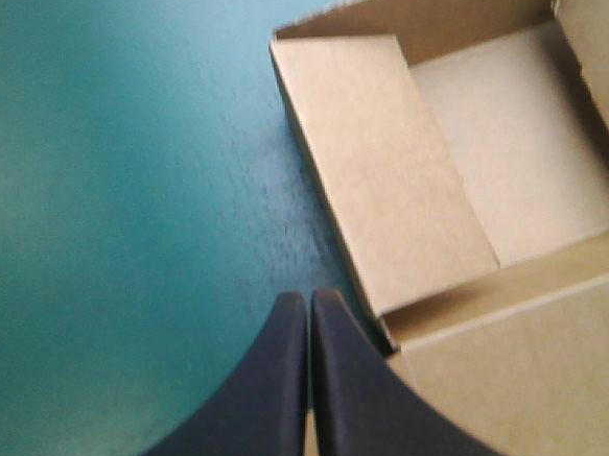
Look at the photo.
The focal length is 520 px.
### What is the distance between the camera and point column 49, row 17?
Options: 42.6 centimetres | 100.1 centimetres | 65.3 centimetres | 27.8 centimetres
42.6 centimetres

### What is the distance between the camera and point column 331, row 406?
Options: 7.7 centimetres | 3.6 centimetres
7.7 centimetres

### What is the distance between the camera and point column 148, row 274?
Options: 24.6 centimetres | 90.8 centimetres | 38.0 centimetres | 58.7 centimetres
38.0 centimetres

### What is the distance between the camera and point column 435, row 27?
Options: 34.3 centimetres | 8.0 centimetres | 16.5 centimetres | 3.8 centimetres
34.3 centimetres

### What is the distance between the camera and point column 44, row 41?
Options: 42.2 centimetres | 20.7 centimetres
42.2 centimetres

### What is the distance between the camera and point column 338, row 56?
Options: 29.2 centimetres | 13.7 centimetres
29.2 centimetres

